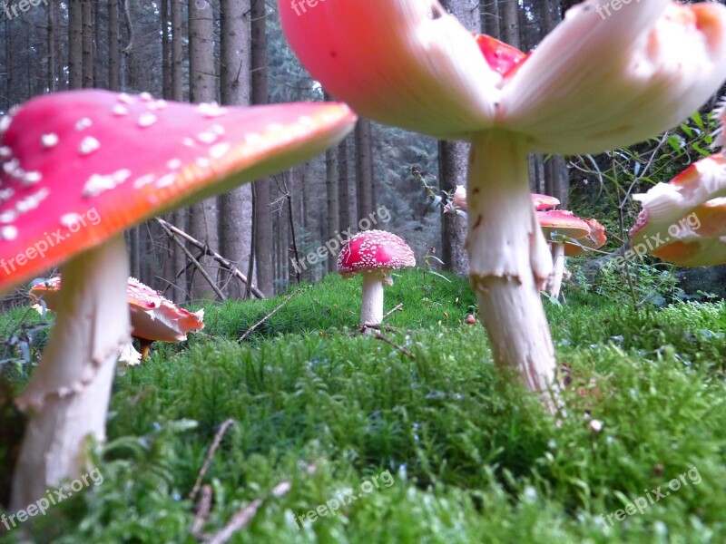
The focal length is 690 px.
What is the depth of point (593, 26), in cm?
28.6
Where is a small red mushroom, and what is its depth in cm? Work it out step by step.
Position in the image: (374, 268)
Opposite edges: (367, 333), (378, 230)
Apparent span = sqrt((378 - 367)^2 + (333 - 230)^2) = 104 px
Physical span: about 10.3 cm
Depth = focal length * physical span / apparent span = 690 * 10.3 / 104 = 68.3 cm
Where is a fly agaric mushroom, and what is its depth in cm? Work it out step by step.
Position in the image: (142, 310)
Opposite edges: (33, 286), (201, 328)
Apparent span = sqrt((201 - 33)^2 + (328 - 286)^2) = 173 px
Physical span: about 13.3 cm
Depth = focal length * physical span / apparent span = 690 * 13.3 / 173 = 53.0 cm
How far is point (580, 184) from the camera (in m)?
0.908
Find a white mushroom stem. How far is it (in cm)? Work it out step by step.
Position in the image: (510, 260)
Opposite edges: (491, 130), (551, 410)
Apparent span = sqrt((551 - 491)^2 + (410 - 130)^2) = 286 px
Physical span: about 14.0 cm
Depth = focal length * physical span / apparent span = 690 * 14.0 / 286 = 33.8 cm
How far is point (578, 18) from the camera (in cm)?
28.8
